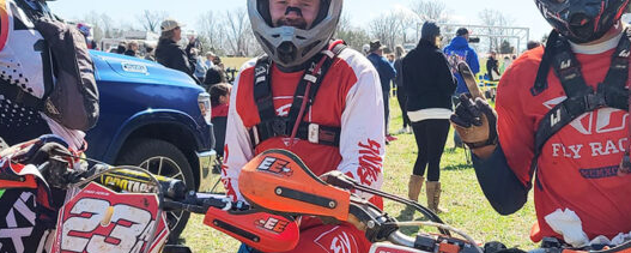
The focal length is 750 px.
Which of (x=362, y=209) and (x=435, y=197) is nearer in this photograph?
(x=362, y=209)

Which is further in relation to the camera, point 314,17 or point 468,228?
point 468,228

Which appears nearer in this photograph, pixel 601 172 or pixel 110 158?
pixel 601 172

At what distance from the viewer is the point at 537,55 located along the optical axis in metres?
2.56

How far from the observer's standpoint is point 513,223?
8.45m

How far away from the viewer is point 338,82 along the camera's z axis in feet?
10.0

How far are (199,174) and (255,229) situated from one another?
4.68 m

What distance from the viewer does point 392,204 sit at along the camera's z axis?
8.65 m

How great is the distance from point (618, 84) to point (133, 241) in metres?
1.60

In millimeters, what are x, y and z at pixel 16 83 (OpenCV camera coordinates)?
(-1360, -195, 3429)

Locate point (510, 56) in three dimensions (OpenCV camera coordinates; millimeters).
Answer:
(6955, -2470, 26707)

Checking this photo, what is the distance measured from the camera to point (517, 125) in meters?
2.55

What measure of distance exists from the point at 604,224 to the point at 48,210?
7.39 feet

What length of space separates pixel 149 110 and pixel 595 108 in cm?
458

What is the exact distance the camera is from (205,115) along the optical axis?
690 cm

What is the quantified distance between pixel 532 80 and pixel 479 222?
20.4 ft

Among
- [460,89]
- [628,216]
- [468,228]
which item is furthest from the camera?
[460,89]

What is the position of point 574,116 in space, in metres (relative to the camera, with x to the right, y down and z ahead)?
(0.82, -0.03, 2.36)

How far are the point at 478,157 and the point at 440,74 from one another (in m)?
6.13

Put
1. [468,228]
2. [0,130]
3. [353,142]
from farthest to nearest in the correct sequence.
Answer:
[468,228]
[0,130]
[353,142]

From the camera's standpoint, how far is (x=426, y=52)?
8600 mm

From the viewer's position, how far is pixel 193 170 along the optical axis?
22.5 ft

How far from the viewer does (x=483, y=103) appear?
221cm
